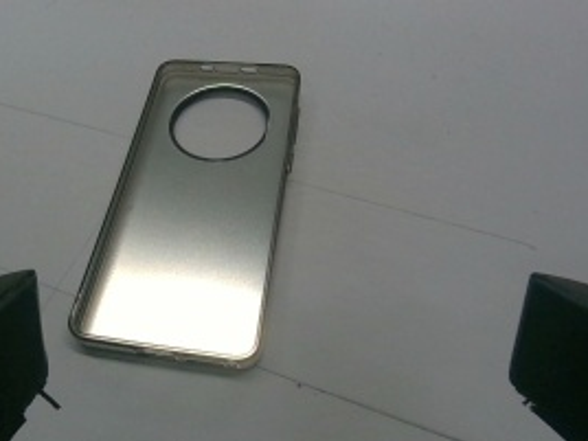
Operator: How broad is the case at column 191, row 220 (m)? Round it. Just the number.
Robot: 0.08
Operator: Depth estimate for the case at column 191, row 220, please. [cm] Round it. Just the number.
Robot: 23
